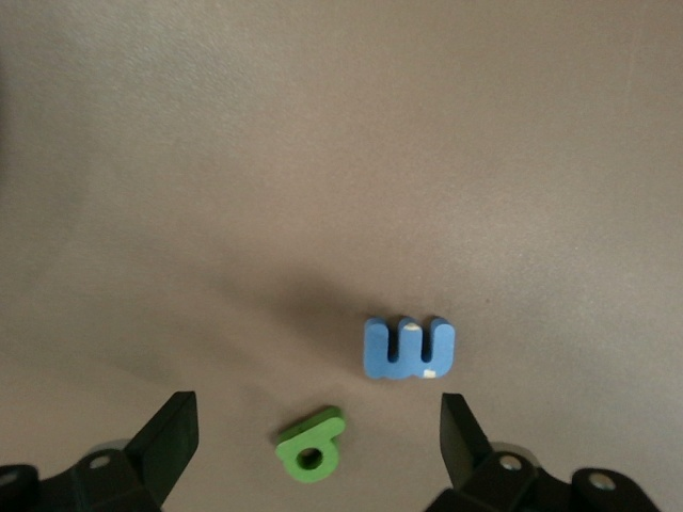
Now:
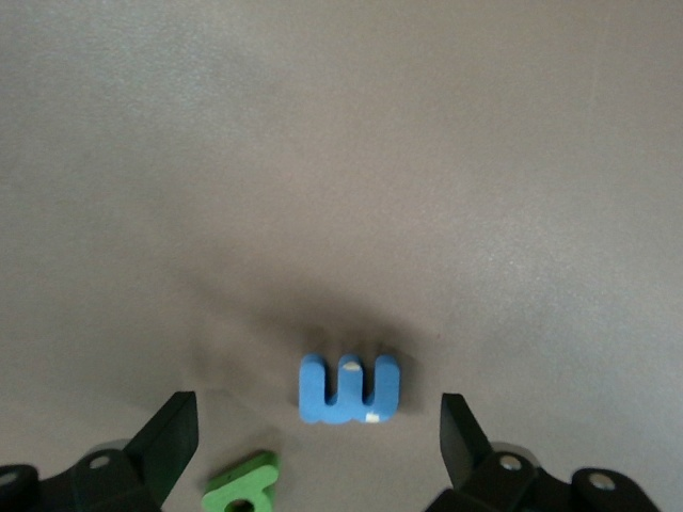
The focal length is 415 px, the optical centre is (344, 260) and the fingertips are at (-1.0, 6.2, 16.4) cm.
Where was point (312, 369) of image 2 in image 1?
[375, 331]
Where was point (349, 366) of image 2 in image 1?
[409, 327]
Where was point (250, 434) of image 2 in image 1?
[318, 390]
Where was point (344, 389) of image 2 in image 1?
[404, 348]
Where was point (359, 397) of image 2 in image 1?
[418, 355]
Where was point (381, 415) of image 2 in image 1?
[438, 371]
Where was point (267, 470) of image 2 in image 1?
[334, 422]
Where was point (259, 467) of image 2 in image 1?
[327, 419]
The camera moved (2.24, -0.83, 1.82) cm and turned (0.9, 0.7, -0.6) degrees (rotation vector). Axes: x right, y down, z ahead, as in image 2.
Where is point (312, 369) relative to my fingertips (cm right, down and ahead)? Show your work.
In image 1: (375, 331)
Lens distortion: small
Without the rotation = (375, 331) rotated by (-0.9, -0.7, 0.6) degrees = (369, 338)
Disparity in x = 369 - 312 = 57 px
Pixels from centre = 369 - 344 = 25 px
Depth = (focal length · move right - pixels from centre · move ahead) / disparity = (415 · 2.24 - 25 · 1.82) / 57 = (929.6 - 45.5) / 57 = 884.1 / 57 = 15.5 cm
Right of the camera = (x - centre x) · depth / focal length = (312 - 344) · 15.5 / 415 = -1.2 cm
Down from the camera = (y - centre y) · depth / focal length = (369 - 260) · 15.5 / 415 = 4.1 cm
Offset = (right, down, depth) - fingertips = (-1.2, 4.1, 15.5) - (-1.0, 6.2, 16.4) = (-0.2, -2.1, -0.9) cm
Would the fingertips close on that exact spot? no
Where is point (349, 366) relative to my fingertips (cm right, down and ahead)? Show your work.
In image 1: (409, 327)
Lens distortion: small
Without the rotation = (409, 327) rotated by (-0.9, -0.7, 0.6) degrees = (403, 334)
Disparity in x = 403 - 349 = 54 px
Pixels from centre = 403 - 344 = 59 px
Depth = (focal length · move right - pixels from centre · move ahead) / disparity = (415 · 2.24 - 59 · 1.82) / 54 = (929.6 - 107.38) / 54 = 822.22 / 54 = 15.2 cm
Right of the camera = (x - centre x) · depth / focal length = (349 - 344) · 15.2 / 415 = 0.2 cm
Down from the camera = (y - centre y) · depth / focal length = (366 - 260) · 15.2 / 415 = 3.9 cm
Offset = (right, down, depth) - fingertips = (0.2, 3.9, 15.2) - (-1.0, 6.2, 16.4) = (1.2, -2.3, -1.2) cm
Would the fingertips close on that exact spot? no
